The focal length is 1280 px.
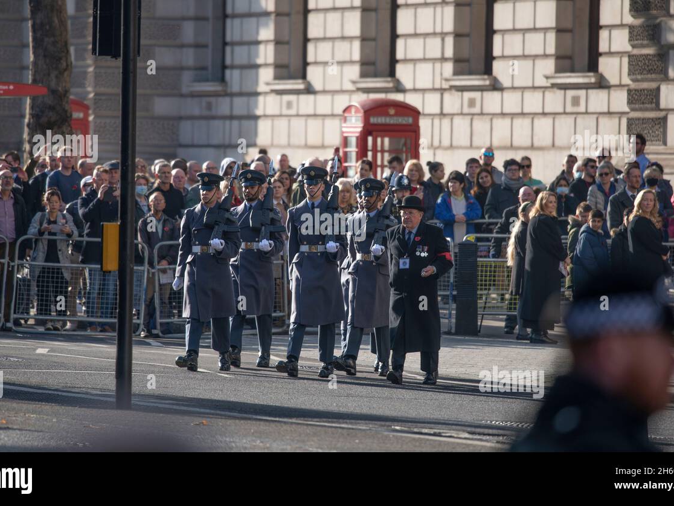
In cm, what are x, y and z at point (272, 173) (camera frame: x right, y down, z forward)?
(-84, -103, 1656)

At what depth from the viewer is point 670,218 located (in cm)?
1750

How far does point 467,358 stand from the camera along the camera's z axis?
1380 centimetres

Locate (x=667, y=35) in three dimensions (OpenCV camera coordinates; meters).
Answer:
(5.55, -3.65, 21.52)

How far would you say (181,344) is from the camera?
49.2 feet

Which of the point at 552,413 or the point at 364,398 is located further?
the point at 364,398

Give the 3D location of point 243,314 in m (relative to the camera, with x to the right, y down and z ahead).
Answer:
(-0.93, 0.62, 12.81)

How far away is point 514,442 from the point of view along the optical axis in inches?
143

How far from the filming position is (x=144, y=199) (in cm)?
1732

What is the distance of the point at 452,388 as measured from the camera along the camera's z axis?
38.8 feet

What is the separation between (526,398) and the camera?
37.2 feet

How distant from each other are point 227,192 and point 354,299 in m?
1.81

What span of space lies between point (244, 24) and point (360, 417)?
22.5 metres

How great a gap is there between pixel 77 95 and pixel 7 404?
2390cm

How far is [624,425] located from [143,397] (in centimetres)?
759

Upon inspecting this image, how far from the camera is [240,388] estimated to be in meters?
11.3

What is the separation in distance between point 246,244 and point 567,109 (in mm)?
12771

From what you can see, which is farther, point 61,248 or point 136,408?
point 61,248

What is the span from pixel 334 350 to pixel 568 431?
11.6 m

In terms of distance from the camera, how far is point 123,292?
9129 mm
